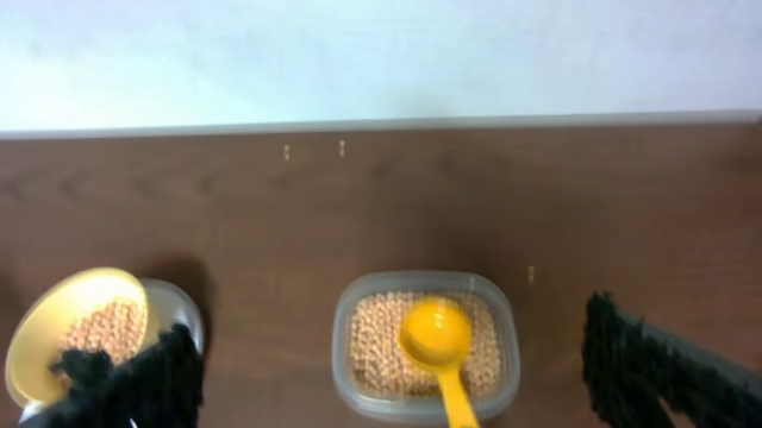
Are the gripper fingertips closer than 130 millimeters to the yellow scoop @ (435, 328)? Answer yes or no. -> No.
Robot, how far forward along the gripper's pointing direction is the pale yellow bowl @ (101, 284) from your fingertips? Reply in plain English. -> 237 millimeters more.
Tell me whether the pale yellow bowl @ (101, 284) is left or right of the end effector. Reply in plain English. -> left
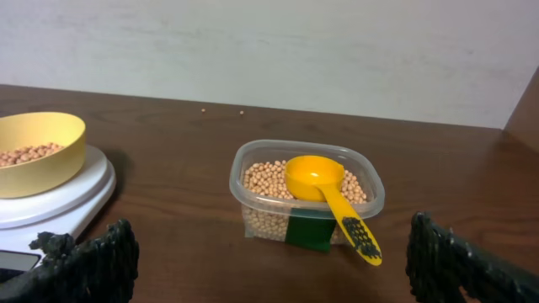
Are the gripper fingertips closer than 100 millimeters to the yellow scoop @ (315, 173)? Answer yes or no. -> No.
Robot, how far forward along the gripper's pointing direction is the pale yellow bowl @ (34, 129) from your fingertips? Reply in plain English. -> 233 millimeters more.
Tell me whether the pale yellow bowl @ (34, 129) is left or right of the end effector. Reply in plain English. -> left
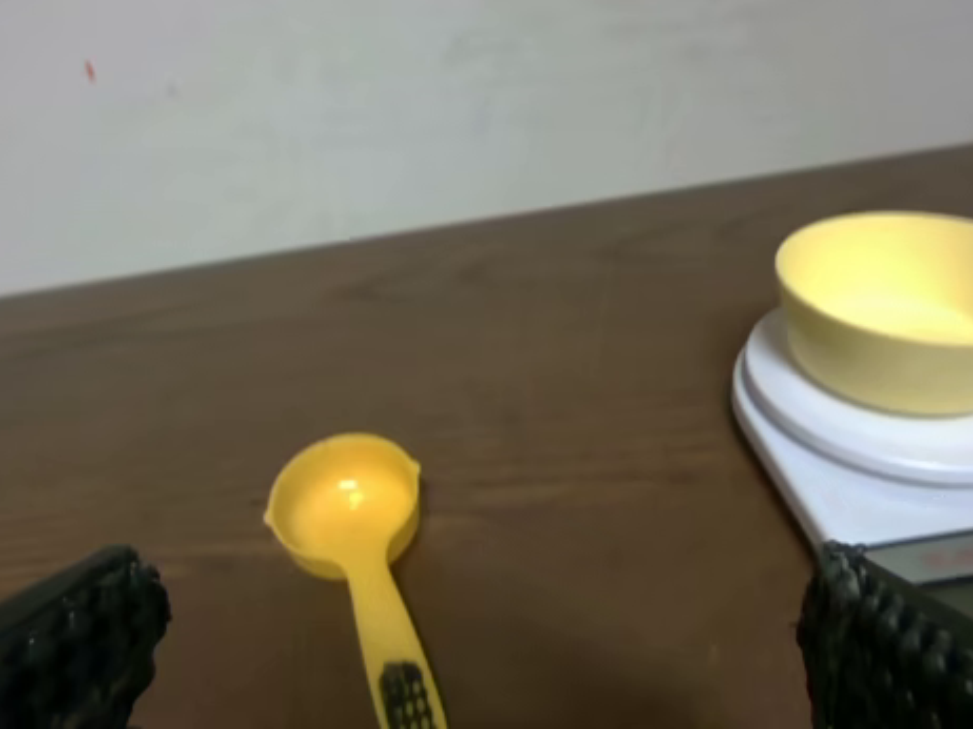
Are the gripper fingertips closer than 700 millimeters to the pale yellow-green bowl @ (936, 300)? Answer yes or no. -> Yes.
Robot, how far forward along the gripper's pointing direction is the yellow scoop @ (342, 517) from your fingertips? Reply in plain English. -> 169 millimeters more.
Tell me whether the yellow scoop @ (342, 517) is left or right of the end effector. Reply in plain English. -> left
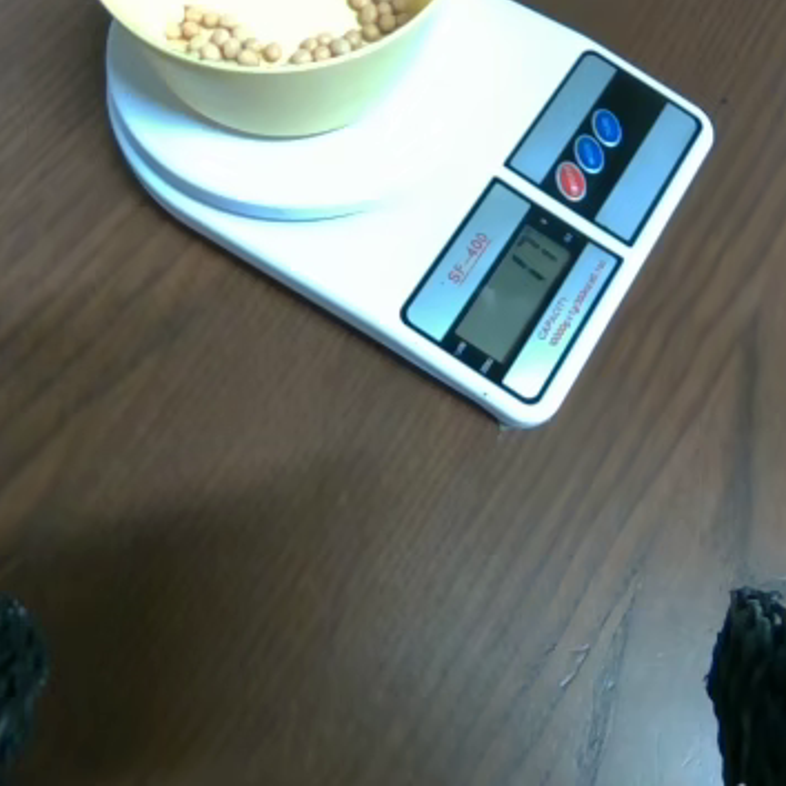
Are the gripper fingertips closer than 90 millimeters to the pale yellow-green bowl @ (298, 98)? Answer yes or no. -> No.
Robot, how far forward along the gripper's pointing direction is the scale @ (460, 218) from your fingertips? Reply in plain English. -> 184 millimeters more.
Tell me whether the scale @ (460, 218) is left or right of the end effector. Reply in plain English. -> right
